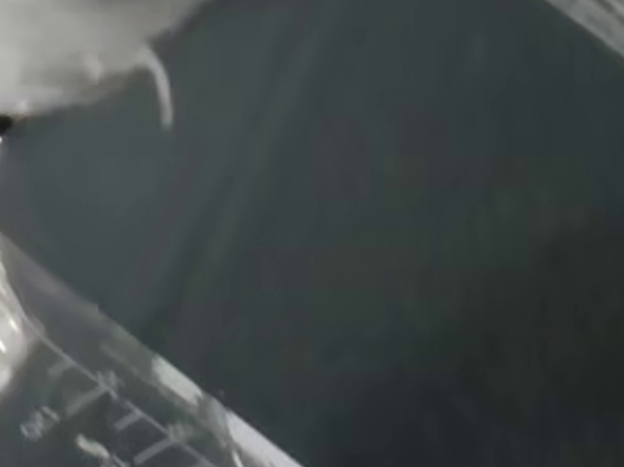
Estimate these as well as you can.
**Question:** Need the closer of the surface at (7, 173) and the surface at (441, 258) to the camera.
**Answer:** The surface at (441, 258)

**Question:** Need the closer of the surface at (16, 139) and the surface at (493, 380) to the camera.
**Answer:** The surface at (493, 380)

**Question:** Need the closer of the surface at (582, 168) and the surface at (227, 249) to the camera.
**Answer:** The surface at (582, 168)

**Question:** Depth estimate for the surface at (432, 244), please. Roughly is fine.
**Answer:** Around 31 cm

